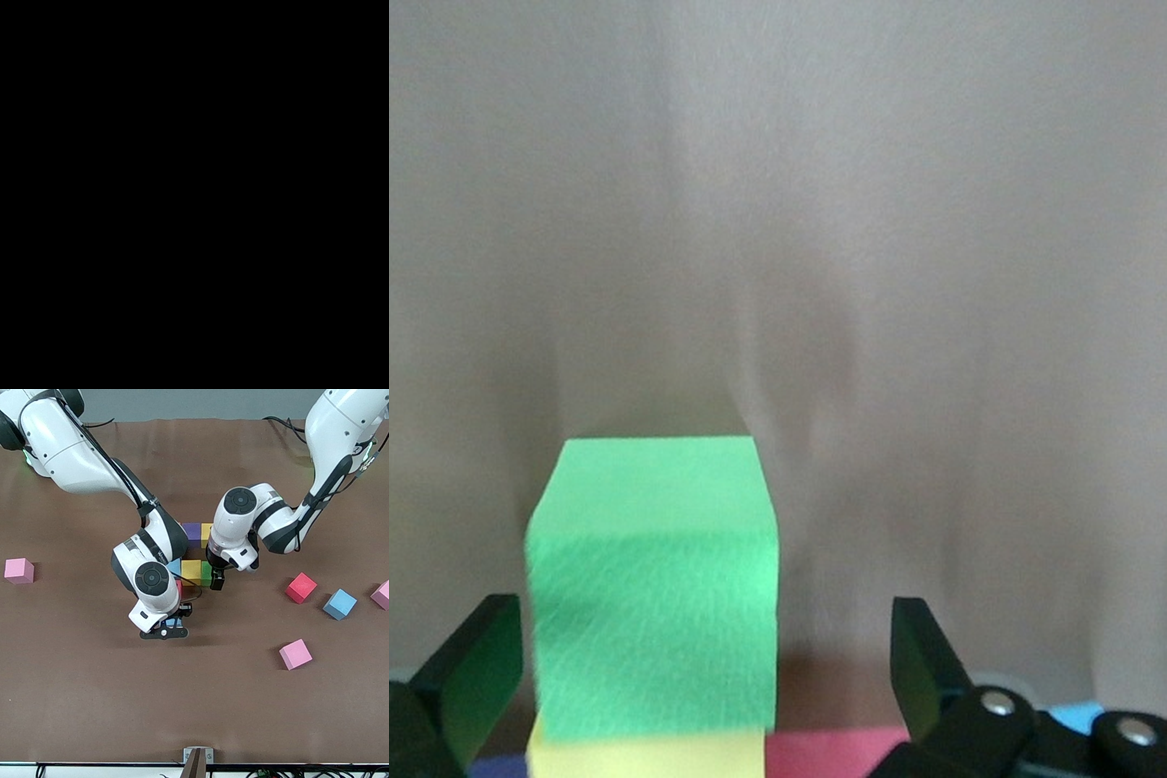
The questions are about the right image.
Quick one: lateral offset from the jaws to the green block at pixel (654, 591) (cm)? No need to be exact.
left 1 cm

wrist view, fingers at the green block at pixel (654, 591), up or down?
A. up B. down
A. up

